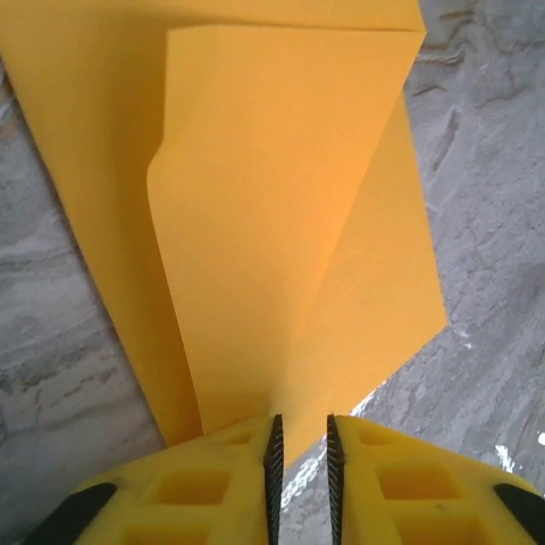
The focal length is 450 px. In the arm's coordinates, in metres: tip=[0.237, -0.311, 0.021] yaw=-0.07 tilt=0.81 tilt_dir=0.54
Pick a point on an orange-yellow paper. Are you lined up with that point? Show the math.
Orange-yellow paper: at (226, 147)
Spot straight below the gripper: (276, 428)
Error right in the picture ≈ -0.020 m
Error up in the picture ≈ 0.057 m
Picture right, in the arm's axes = (cos(yaw), sin(yaw)) = (cos(-0.07), sin(-0.07)) = (0.998, -0.070)
Picture up, in the arm's axes = (-sin(yaw), cos(yaw)) = (0.070, 0.998)
Move = error right * picture right + error up * picture up = -0.020 * (0.998, -0.070) + 0.057 * (0.070, 0.998) = (-0.016, 0.058) m
Goal = tip + move = (0.237, -0.311) + (-0.016, 0.058) = (0.221, -0.253) m
Distance to move = sqrt((-0.016)^2 + 0.058^2) = 0.060 m
Lined up (within 0.02 m)? 0.060 >= 0.02, so no
